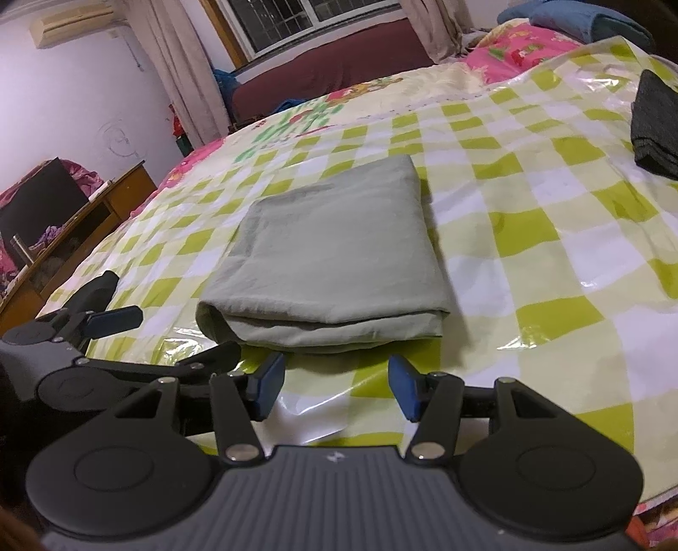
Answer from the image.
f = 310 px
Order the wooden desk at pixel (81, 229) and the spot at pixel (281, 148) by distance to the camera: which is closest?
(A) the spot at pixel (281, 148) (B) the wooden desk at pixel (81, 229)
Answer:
(A)
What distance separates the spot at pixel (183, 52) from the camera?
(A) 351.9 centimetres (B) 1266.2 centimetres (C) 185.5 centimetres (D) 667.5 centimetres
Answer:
(C)
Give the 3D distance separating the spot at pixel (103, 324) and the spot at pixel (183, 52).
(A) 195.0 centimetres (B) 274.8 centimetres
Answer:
(B)
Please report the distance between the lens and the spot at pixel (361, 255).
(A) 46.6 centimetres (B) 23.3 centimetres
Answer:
(B)
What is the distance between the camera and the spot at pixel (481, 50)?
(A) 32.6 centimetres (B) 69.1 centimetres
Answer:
(B)
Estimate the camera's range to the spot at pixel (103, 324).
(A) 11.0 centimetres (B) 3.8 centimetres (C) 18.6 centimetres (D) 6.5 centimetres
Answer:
(C)
